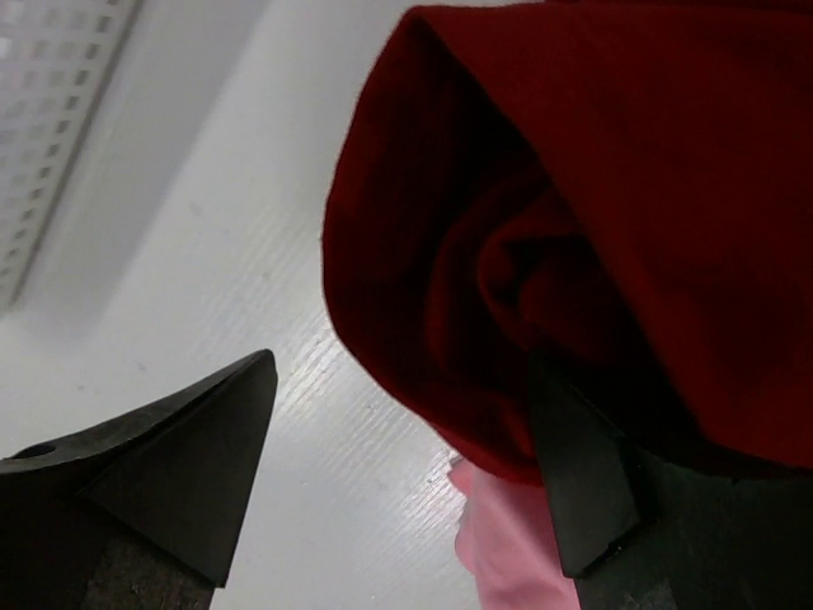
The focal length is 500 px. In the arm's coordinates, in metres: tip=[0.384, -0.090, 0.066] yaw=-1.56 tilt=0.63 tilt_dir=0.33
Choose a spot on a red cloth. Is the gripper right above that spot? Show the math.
Red cloth: pixel (577, 181)
Spot straight below the gripper: (399, 364)
Offset right in the image ≈ 0.046 m
Offset up in the image ≈ 0.054 m
Image right, in the arm's axes = (cos(yaw), sin(yaw)) = (cos(-1.56), sin(-1.56)) = (0.011, -1.000)
Image up, in the arm's axes = (-sin(yaw), cos(yaw)) = (1.000, 0.011)
Move = offset right × image right + offset up × image up = 0.046 × (0.011, -1.000) + 0.054 × (1.000, 0.011) = (0.055, -0.045) m
New position = tip + move = (0.384, -0.090) + (0.055, -0.045) = (0.439, -0.135) m
Distance to move = √(0.055² + (-0.045)²) = 0.071 m
Lined up (within 0.02 m)? 0.071 ≥ 0.02, so no
